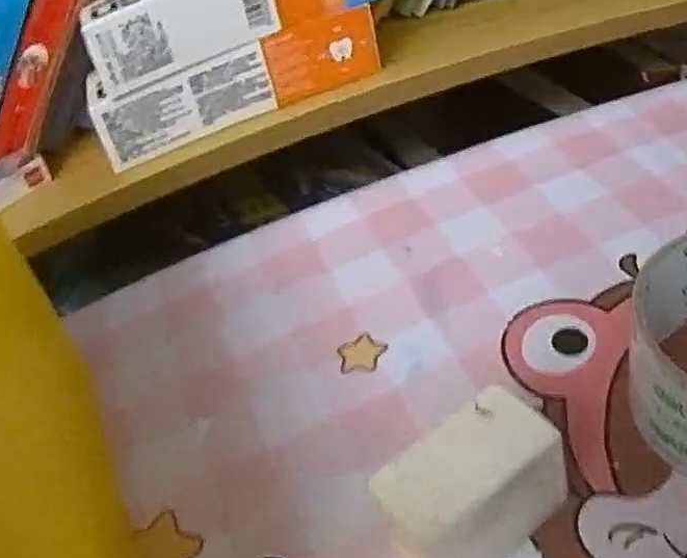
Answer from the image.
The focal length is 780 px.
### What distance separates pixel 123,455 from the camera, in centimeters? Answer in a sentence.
The distance from the camera to pixel 123,455 is 29 cm.

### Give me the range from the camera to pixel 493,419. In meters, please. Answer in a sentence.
Pixel 493,419 has a depth from the camera of 0.21 m.

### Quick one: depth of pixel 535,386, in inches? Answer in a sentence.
The estimated depth of pixel 535,386 from the camera is 11 in.

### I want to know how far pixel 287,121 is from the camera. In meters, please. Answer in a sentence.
Looking through the camera, pixel 287,121 is about 0.38 m away.

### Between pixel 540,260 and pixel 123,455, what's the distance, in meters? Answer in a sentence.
Measured point to point, pixel 540,260 and pixel 123,455 are 0.19 m apart.

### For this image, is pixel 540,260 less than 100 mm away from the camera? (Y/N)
N

